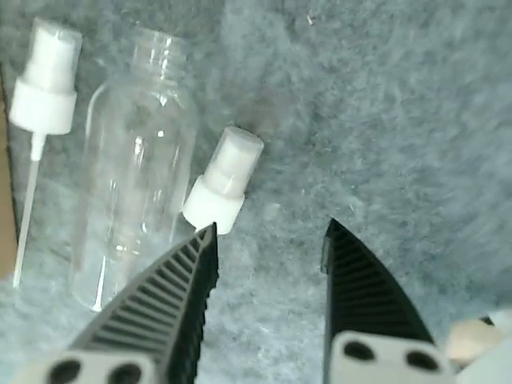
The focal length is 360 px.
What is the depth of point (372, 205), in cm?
15.4
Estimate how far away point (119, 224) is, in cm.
17.4
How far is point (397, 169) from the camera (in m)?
0.147
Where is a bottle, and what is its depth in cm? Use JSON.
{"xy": [141, 128], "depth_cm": 15.4}
